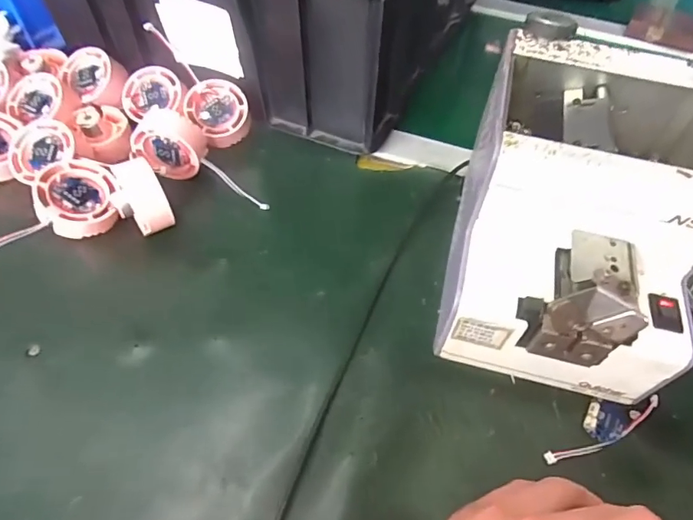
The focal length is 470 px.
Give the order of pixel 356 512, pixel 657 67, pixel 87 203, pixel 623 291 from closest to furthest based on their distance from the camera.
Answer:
pixel 623 291 < pixel 356 512 < pixel 657 67 < pixel 87 203

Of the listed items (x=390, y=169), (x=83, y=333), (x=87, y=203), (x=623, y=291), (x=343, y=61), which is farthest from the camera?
(x=343, y=61)

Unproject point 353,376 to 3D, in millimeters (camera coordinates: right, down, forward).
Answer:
(5, 74, 298)

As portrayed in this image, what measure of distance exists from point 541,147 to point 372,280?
0.541 ft

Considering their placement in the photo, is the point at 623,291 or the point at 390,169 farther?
the point at 390,169

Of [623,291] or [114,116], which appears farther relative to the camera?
[114,116]

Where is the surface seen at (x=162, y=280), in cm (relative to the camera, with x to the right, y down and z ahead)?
(-13.6, 1.5, 35.7)

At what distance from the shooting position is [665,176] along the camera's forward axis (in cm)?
21.7

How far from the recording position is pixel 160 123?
1.234 feet

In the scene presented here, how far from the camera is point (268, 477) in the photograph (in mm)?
263

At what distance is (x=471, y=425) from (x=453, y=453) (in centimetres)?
2.2

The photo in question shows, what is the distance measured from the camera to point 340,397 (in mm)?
289

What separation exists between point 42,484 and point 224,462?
9.3cm

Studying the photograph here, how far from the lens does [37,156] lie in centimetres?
38.3

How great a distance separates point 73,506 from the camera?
0.259 metres

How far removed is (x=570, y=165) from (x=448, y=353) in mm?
129

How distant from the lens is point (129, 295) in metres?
0.345

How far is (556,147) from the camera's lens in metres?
0.223

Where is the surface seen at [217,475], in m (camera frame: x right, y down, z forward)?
(-0.072, 0.121, 0.269)

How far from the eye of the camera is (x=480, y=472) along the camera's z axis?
26.3 centimetres

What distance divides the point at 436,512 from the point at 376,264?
0.176m

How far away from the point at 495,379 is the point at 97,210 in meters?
0.310

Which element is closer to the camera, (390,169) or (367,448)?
(367,448)
